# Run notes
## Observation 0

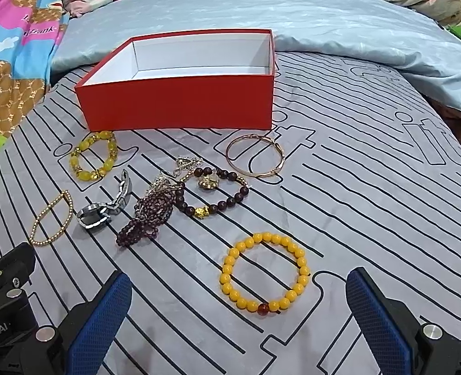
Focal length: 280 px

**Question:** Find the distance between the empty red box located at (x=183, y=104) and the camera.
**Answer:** 0.290 m.

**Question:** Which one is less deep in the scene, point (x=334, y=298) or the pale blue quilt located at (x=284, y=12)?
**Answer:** Point (x=334, y=298) is closest.

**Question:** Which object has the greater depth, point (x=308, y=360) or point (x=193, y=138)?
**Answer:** Point (x=193, y=138) sits farther back.

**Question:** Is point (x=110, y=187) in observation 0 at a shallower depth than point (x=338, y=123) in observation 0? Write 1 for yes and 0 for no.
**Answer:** 1

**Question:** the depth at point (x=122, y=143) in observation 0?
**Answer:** That's 0.306 m.

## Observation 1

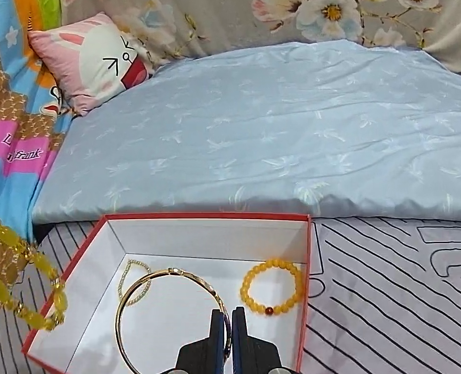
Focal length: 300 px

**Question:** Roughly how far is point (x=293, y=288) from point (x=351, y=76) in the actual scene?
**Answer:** It's about 0.626 m.

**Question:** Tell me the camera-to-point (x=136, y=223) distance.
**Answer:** 0.312 m.

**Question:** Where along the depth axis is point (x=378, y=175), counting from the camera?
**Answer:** 0.340 m from the camera.

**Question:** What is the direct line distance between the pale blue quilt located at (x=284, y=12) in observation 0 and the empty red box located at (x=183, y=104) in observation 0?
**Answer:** About 0.472 m.

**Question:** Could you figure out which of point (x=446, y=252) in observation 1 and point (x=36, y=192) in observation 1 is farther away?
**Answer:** Point (x=36, y=192) in observation 1 is farther.

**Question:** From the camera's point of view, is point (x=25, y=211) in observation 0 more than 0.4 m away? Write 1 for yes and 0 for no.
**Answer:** 0

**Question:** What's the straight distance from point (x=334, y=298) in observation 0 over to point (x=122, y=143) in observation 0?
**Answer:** I'd say 0.265 m.

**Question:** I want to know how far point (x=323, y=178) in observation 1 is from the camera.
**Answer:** Depth: 0.340 m.

